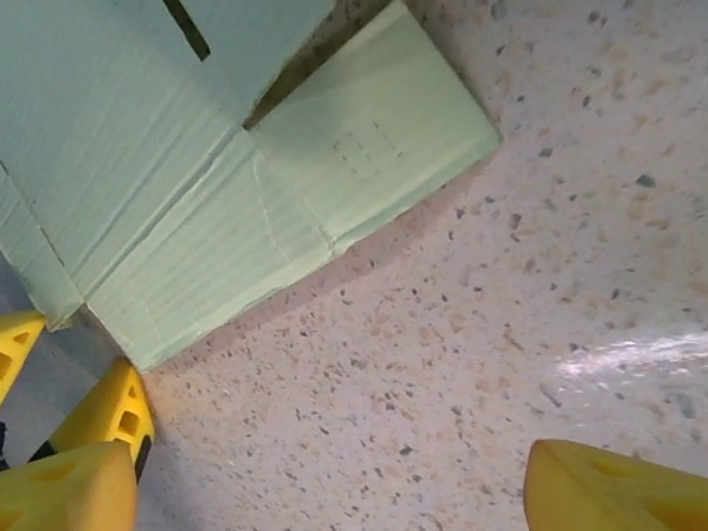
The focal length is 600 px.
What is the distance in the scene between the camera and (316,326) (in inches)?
7.03

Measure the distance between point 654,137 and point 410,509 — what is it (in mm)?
130

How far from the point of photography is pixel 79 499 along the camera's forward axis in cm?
7.3

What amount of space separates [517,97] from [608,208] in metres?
0.026

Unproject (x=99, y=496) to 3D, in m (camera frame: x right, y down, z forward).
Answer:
(-0.035, 0.032, 0.080)

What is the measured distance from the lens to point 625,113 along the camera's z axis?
10.1 cm

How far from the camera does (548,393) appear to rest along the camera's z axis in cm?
13.4

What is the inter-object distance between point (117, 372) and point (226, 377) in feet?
0.285

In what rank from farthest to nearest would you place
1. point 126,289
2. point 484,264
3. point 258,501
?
1. point 258,501
2. point 126,289
3. point 484,264

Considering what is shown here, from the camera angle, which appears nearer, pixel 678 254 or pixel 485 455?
pixel 678 254

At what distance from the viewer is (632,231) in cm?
10.8

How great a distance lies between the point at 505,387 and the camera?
0.141 m

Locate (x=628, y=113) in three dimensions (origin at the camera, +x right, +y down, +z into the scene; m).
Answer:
(0.046, -0.026, 0.101)

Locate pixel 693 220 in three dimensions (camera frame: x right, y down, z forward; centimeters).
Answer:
(5.6, -0.8, 10.1)

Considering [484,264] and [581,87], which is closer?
[581,87]

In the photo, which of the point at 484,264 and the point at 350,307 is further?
the point at 350,307

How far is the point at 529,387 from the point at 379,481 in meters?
0.072

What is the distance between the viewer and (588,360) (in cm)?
12.4

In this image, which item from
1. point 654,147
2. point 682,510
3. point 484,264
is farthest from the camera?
point 484,264

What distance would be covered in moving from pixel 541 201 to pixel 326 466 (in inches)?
5.04

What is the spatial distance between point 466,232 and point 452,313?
2.2 cm

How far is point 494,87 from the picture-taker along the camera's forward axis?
114 mm

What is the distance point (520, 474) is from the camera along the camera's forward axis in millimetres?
148
